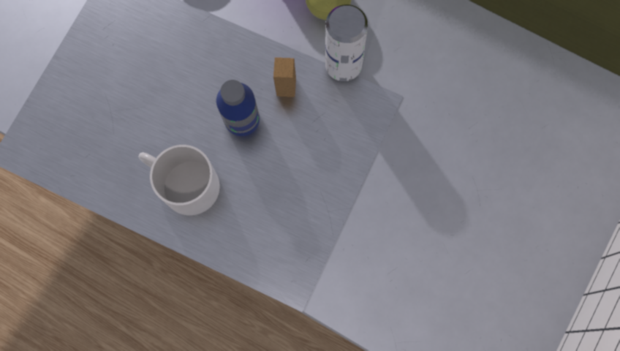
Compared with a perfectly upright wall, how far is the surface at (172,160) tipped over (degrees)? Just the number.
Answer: 1
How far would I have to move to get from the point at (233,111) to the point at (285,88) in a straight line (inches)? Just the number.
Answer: 3.8
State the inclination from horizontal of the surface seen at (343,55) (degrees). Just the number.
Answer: 90
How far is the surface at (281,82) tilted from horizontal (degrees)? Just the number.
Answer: 90
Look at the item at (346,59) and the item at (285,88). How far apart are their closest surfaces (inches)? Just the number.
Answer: 1.8
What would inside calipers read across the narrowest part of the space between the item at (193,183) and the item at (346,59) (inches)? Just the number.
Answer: 8.3
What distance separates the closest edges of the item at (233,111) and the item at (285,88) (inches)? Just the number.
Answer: 1.3
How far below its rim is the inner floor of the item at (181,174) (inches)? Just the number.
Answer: 2.7
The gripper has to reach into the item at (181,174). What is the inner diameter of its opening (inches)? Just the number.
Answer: 2.9
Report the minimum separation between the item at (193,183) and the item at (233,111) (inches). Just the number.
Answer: 2.1
